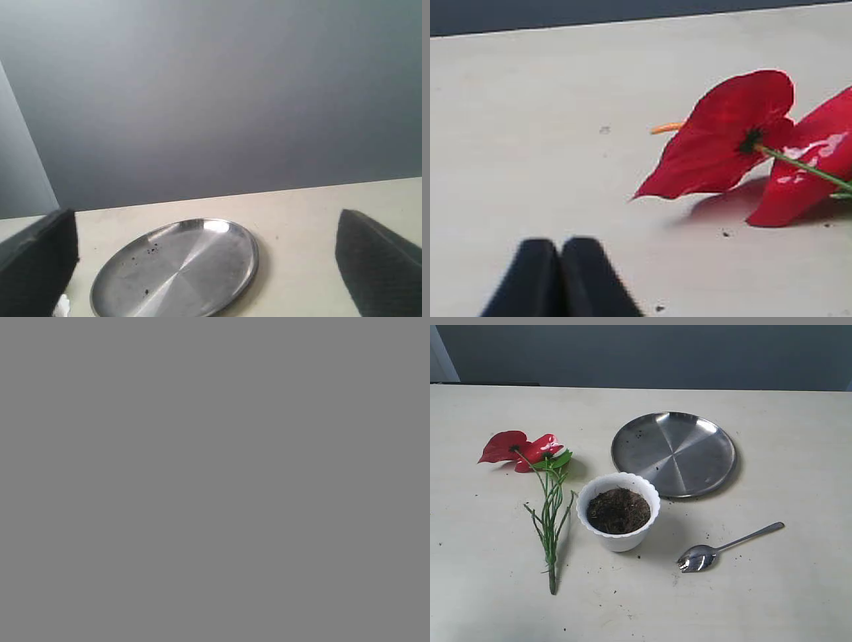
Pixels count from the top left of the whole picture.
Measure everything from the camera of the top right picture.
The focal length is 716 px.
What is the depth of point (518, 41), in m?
0.708
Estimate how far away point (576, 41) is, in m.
0.689
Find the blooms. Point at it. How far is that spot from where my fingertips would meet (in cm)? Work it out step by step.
Where the fingertips would meet: at (559, 293), depth: about 12.0 cm
Blooms: at (772, 142), depth: about 42.4 cm
Ahead = object depth - fingertip depth = 42.4 - 12.0 = 30.4 cm
Right of the fingertips: about 12.9 cm
Down from the fingertips: about -0.8 cm
Distance = sqrt(ahead^2 + right^2 + down^2) = sqrt(30.4^2 + 12.9^2 + (-0.8)^2) = 33.0 cm
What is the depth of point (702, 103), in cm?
41.0
